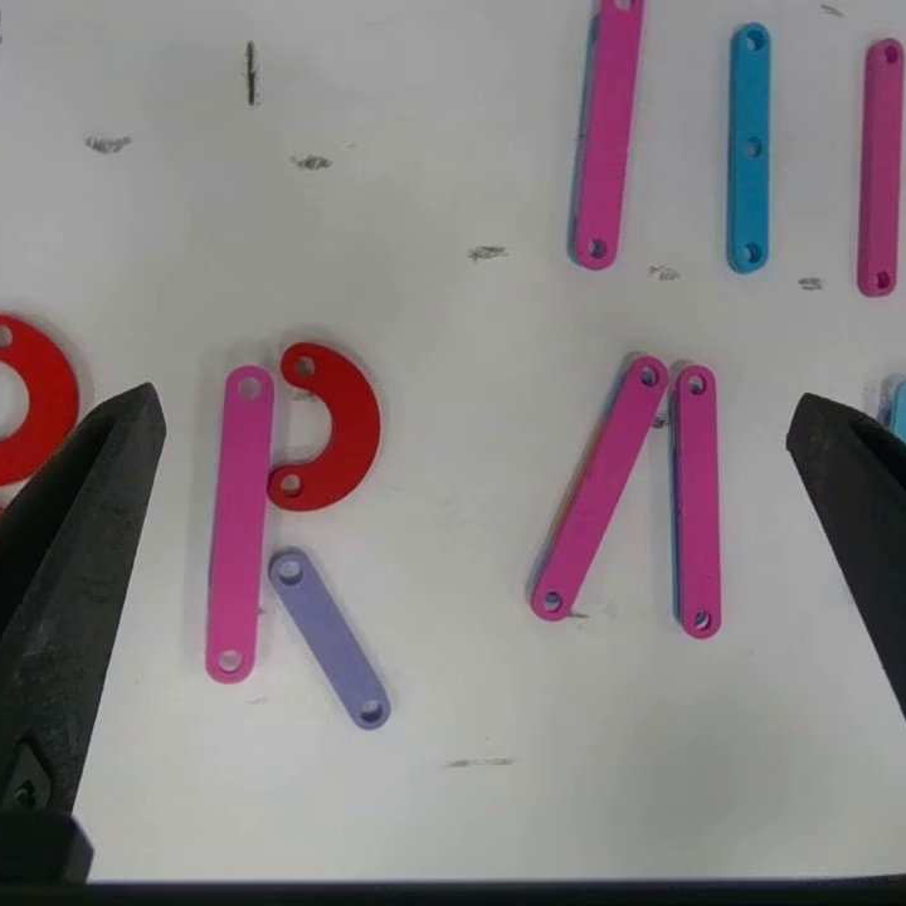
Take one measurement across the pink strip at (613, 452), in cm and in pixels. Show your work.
Actual span: about 13.1 cm
Edge pixels: (542, 618), (655, 358)
Apparent span = sqrt((655 - 542)^2 + (618 - 358)^2) = 283 px
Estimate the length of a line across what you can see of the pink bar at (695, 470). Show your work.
Actual span: about 13.0 cm
Edge pixels: (693, 366), (699, 637)
Apparent span = sqrt((699 - 693)^2 + (637 - 366)^2) = 271 px
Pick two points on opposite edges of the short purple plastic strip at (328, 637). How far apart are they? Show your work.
Actual span: about 9.0 cm
Edge pixels: (278, 552), (380, 724)
Apparent span = sqrt((380 - 278)^2 + (724 - 552)^2) = 200 px
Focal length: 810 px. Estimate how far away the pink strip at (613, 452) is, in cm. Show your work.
Depth = focal length * actual span / apparent span = 810 * 13.1 / 283 = 37.5 cm
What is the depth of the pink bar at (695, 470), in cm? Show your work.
Depth = focal length * actual span / apparent span = 810 * 13.0 / 271 = 38.9 cm
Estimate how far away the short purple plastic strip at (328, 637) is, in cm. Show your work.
Depth = focal length * actual span / apparent span = 810 * 9.0 / 200 = 36.5 cm
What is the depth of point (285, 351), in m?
0.345
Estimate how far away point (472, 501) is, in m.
0.368
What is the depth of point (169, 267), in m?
0.332
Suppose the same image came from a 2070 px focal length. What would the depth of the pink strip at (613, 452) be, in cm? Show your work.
Depth = focal length * actual span / apparent span = 2070 * 13.1 / 283 = 95.8 cm
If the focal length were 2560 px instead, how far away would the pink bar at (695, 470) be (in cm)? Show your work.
Depth = focal length * actual span / apparent span = 2560 * 13.0 / 271 = 122.8 cm
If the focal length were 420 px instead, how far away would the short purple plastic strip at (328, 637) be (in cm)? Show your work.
Depth = focal length * actual span / apparent span = 420 * 9.0 / 200 = 18.9 cm
